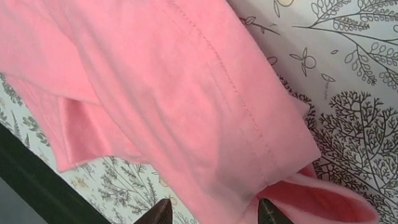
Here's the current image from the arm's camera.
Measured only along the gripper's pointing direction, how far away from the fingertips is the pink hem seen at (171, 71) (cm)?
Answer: Approximately 6.2 centimetres.
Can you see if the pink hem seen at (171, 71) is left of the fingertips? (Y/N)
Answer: Y.
